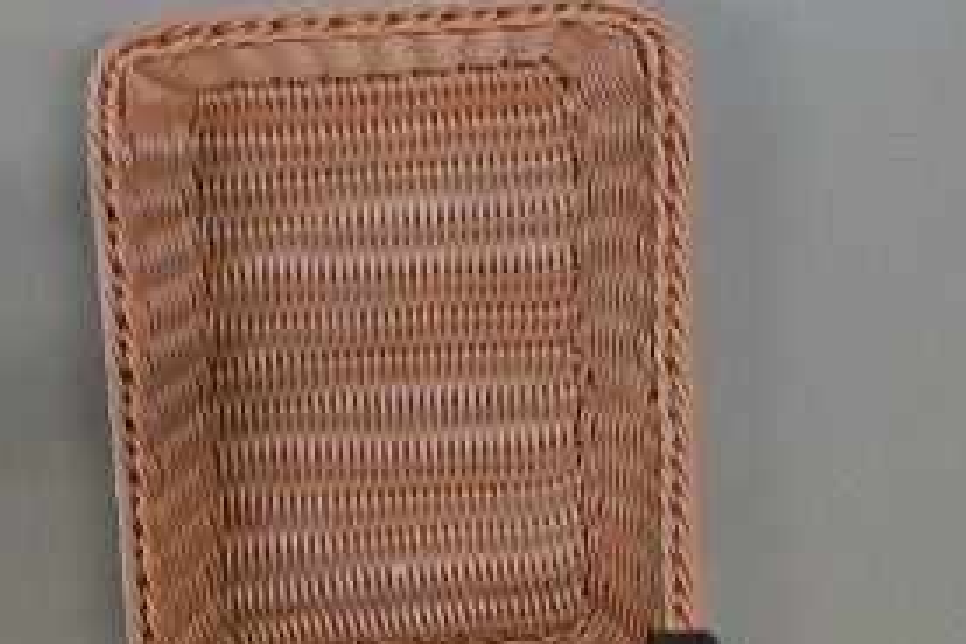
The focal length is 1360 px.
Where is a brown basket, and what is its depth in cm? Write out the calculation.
Location: (393, 222)
Edges: (114, 411), (687, 372)
Span in the image = √((687 − 114)² + (411 − 372)²) = 574 px
Physical span ≈ 23.9 cm
Depth = focal length × physical span ÷ span in the image = 1360 × 23.9 ÷ 574 = 56.6 cm
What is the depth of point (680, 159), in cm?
54.5
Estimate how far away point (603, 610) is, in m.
0.625
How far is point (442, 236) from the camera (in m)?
0.610
